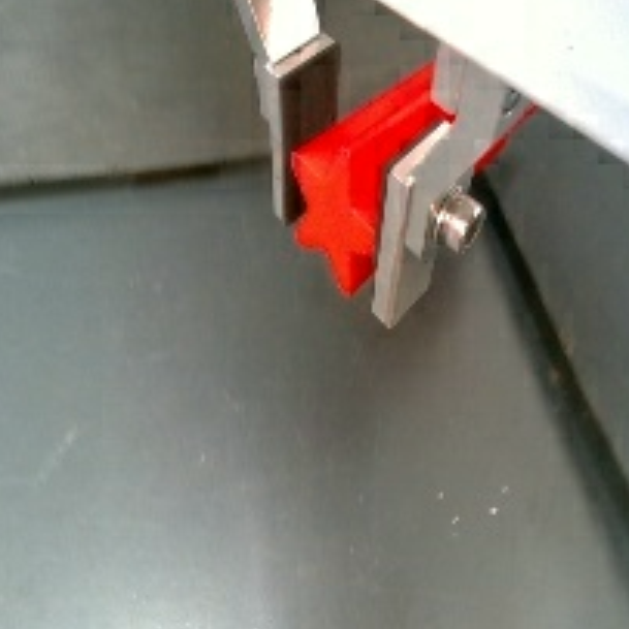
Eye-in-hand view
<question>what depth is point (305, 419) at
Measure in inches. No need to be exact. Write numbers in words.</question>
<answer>seven inches</answer>
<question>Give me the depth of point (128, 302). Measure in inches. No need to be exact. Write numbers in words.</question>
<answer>seven inches</answer>
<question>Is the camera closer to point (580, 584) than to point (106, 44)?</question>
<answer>yes</answer>
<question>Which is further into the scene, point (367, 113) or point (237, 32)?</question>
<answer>point (237, 32)</answer>
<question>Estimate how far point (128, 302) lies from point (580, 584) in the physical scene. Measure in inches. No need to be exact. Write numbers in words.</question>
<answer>seven inches</answer>
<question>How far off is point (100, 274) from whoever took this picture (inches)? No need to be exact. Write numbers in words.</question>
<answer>seven inches</answer>
